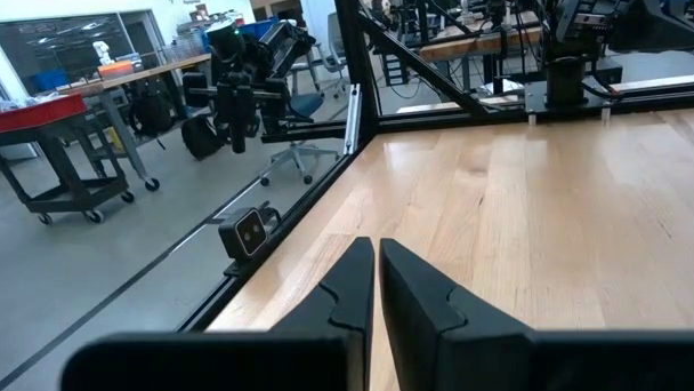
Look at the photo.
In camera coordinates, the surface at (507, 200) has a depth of 0.44 m.
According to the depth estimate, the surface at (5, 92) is 3.91 m from the camera.
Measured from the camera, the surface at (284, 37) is 0.93 m away.
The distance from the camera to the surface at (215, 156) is 4.08 m.
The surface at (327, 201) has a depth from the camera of 0.54 m.
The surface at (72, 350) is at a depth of 1.68 m.
